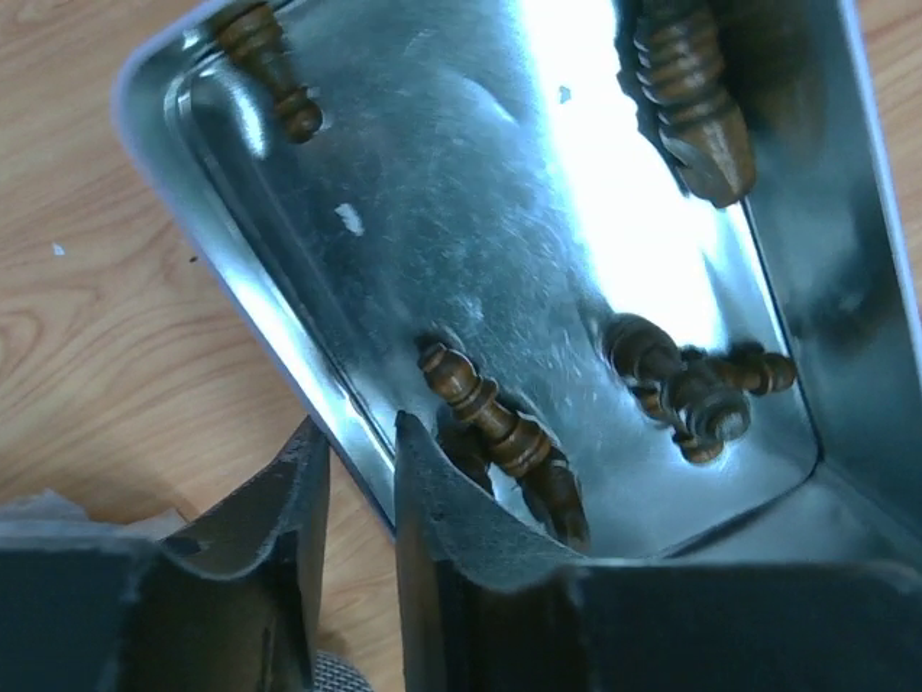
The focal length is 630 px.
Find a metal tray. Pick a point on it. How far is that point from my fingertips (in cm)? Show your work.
Where the fingertips would meet: at (362, 426), depth: about 14.9 cm
Metal tray: at (478, 217), depth: about 15.6 cm
Ahead = object depth - fingertip depth = 15.6 - 14.9 = 0.7 cm
Right of the fingertips: about 2.9 cm
Down from the fingertips: about -5.1 cm
Distance = sqrt(ahead^2 + right^2 + down^2) = sqrt(0.7^2 + 2.9^2 + (-5.1)^2) = 5.9 cm
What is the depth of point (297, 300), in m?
0.161
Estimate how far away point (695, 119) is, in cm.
14.2
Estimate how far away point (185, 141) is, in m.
0.145
